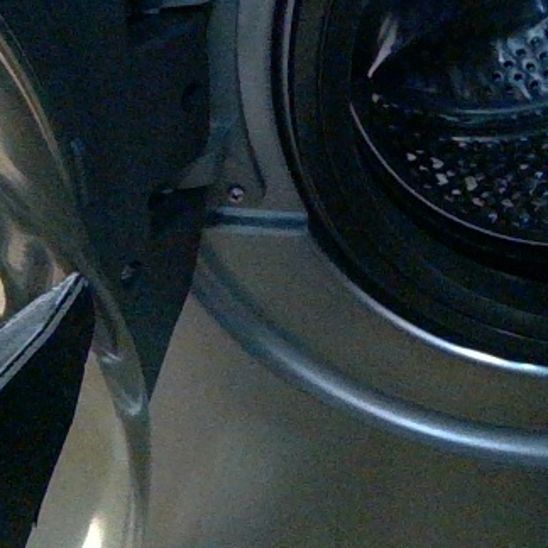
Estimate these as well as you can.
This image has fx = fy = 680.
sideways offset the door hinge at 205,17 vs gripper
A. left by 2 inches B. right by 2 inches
A. left by 2 inches
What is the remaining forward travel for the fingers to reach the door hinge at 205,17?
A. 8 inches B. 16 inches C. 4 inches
A. 8 inches
